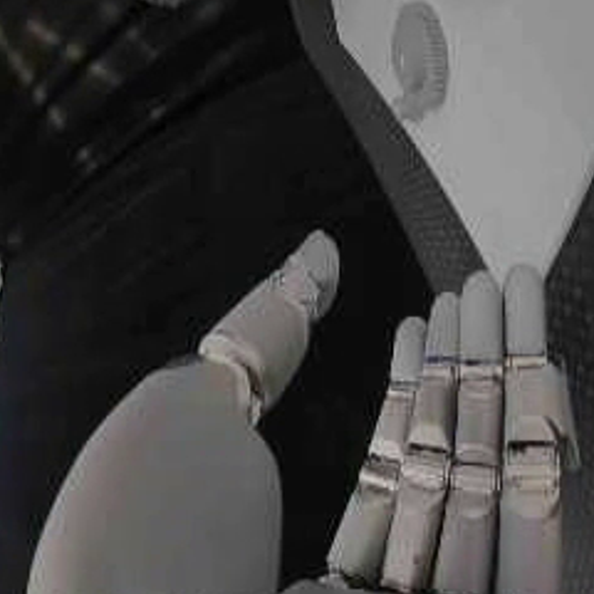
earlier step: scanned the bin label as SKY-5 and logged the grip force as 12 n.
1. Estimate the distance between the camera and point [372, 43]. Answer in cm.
31.6
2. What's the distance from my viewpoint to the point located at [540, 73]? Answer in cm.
11.1
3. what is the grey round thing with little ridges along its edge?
a toothed disc, like a gear
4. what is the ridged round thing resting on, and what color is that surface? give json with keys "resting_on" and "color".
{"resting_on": "a flat panel-like surface", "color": "white"}
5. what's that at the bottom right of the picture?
robot hand's fingers
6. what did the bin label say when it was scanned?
SKY-5
